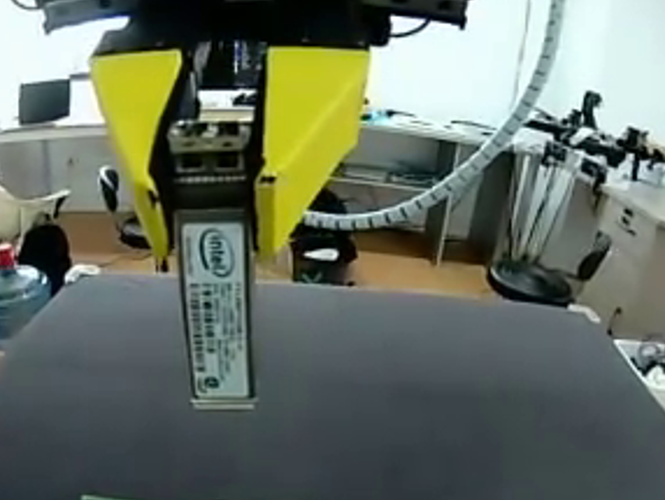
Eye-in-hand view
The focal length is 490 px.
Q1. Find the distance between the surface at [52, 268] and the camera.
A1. 177.0 cm

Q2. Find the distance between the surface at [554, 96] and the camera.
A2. 267.8 cm

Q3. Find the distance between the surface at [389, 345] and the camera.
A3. 48.3 cm

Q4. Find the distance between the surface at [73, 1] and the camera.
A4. 14.7 cm

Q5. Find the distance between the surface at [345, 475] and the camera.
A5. 31.9 cm

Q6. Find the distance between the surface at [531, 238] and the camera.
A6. 239.3 cm

